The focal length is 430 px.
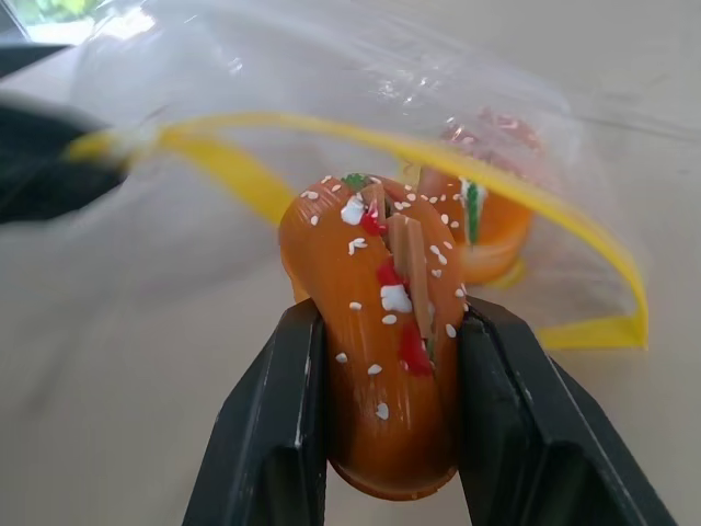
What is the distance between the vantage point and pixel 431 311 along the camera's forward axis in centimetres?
7.1

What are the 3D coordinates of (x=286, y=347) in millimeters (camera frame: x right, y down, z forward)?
(-9, 13, 68)

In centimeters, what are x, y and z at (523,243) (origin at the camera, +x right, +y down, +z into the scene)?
(6.8, -0.7, 16.2)

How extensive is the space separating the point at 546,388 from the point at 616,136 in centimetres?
18.1

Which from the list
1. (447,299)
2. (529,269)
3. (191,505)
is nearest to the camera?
(191,505)

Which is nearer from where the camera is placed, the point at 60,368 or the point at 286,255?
the point at 286,255

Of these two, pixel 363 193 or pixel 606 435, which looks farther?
pixel 363 193

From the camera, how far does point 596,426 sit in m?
0.06

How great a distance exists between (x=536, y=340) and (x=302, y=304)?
41 mm

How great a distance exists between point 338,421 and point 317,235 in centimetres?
3.3

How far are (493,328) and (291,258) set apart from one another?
41mm

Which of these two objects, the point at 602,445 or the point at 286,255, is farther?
the point at 286,255

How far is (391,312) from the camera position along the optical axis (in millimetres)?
69

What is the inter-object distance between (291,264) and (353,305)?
23 mm

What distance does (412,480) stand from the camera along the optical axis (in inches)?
2.59

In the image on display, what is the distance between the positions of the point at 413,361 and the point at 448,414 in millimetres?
10

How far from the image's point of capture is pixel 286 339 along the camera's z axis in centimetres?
7.0

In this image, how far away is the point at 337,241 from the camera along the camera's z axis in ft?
0.26

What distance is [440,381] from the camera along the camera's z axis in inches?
2.67

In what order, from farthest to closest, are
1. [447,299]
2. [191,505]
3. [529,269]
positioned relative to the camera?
1. [529,269]
2. [447,299]
3. [191,505]

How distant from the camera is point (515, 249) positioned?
0.15 metres

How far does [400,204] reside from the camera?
0.277ft

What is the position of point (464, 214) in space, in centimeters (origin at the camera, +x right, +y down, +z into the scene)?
(4.4, -1.7, 15.6)
